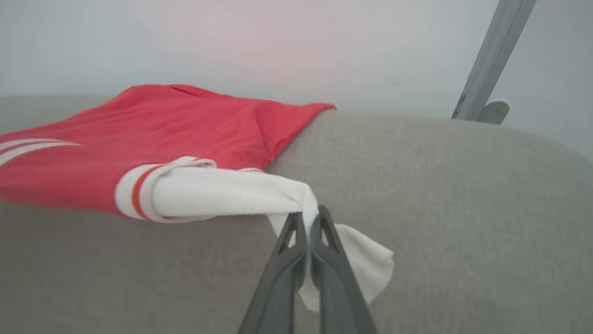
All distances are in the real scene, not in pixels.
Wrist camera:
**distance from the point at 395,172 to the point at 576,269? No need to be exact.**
I get 17 centimeters.

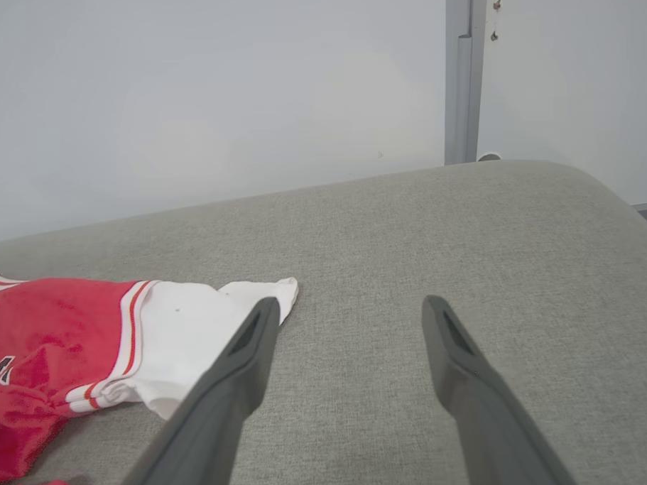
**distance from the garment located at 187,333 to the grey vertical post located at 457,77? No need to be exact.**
I get 48 centimeters.

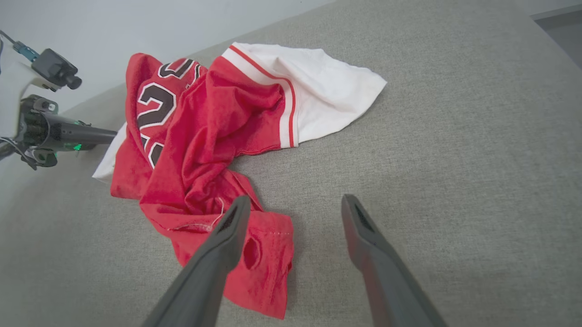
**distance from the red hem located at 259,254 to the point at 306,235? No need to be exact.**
I get 4 centimeters.

